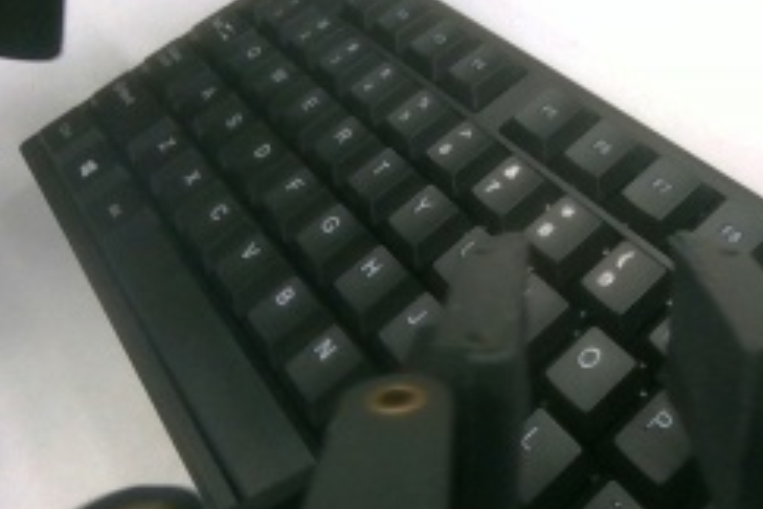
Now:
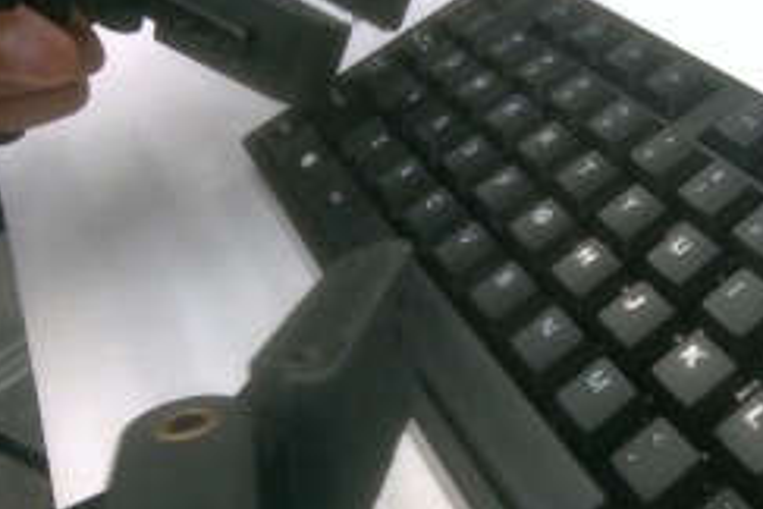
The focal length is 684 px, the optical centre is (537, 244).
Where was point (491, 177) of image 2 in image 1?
[281, 181]
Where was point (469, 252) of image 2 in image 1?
[251, 268]
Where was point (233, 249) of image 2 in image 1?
[12, 272]
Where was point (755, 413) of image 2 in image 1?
[529, 434]
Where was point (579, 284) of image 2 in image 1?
[362, 299]
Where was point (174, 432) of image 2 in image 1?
on the gripper
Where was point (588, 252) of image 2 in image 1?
[374, 263]
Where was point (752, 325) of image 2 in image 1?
[534, 336]
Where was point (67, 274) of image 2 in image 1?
out of view
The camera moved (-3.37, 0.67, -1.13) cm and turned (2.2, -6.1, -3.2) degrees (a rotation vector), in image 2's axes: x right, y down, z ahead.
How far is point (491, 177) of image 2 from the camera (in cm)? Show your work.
Same point in image 1: (281, 181)
Lens distortion: small
Corrected for the turn = (281, 181) rotated by (-2.2, 6.1, 3.2) degrees = (365, 197)
Parallax in x = 365 - 491 = -126 px
Pixels from centre = 365 - 537 = -172 px
Depth = (focal length * move right - pixels from centre * move ahead) / parallax = (684 * (-3.37) - (-172) * (-1.13)) / (-126) = (-2305.08 - 194.36) / (-126) = -2499.44 / (-126) = 19.8 cm
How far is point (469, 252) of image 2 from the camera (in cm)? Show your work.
Same point in image 1: (251, 268)
Lens distortion: small
Corrected for the turn = (251, 268) rotated by (-2.2, 6.1, 3.2) degrees = (331, 280)
Parallax in x = 331 - 469 = -138 px
Pixels from centre = 331 - 537 = -206 px
Depth = (focal length * move right - pixels from centre * move ahead) / parallax = (684 * (-3.37) - (-206) * (-1.13)) / (-138) = (-2305.08 - 232.78) / (-138) = -2537.86 / (-138) = 18.4 cm
